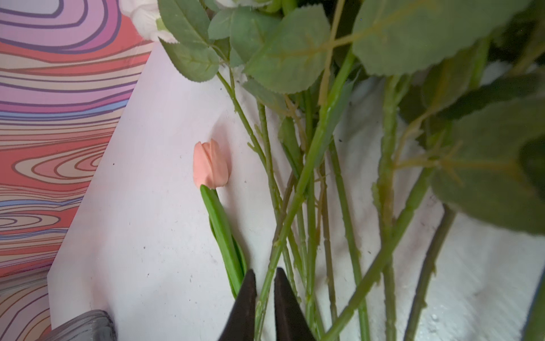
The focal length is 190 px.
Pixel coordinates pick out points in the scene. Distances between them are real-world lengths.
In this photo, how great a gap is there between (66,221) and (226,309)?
23.16 inches

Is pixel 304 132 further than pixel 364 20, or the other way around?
pixel 304 132

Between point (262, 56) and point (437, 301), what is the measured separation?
16.2 centimetres

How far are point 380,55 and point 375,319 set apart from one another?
5.60 inches

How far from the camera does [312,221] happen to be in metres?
0.118

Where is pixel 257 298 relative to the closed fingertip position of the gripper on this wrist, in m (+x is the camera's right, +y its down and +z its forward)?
(-0.002, 0.055, 0.073)

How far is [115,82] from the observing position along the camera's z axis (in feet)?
1.113

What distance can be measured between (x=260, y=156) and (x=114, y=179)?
32.4cm

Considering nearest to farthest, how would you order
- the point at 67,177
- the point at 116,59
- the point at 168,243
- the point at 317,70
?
the point at 317,70
the point at 168,243
the point at 116,59
the point at 67,177

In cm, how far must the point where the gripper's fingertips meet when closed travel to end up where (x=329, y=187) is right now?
8.0

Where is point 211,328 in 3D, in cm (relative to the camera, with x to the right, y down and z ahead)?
(-5.1, 15.6, 20.0)

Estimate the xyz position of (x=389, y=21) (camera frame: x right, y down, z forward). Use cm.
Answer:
(4.1, -4.4, 6.1)

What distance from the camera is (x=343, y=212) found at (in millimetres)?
132

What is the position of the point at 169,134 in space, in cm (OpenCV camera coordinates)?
(-12.5, -4.5, 26.0)

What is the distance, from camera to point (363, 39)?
0.222ft

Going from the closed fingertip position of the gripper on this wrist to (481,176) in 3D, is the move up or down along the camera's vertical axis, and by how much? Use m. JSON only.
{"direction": "up", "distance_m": 0.049}

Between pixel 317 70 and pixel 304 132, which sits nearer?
pixel 317 70

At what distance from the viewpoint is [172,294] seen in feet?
0.782

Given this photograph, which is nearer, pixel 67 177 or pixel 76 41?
pixel 76 41

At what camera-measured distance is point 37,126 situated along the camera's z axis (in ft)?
1.079

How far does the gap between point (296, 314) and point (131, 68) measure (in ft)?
1.377

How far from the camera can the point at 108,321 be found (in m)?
0.315

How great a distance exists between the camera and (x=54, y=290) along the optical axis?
0.527 metres

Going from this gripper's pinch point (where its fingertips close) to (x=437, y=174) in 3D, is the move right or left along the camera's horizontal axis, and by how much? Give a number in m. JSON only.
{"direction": "right", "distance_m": 0.066}

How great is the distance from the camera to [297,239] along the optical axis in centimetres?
14.7

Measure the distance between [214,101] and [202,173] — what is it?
86 millimetres

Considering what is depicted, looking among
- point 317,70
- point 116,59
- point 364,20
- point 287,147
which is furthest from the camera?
point 116,59
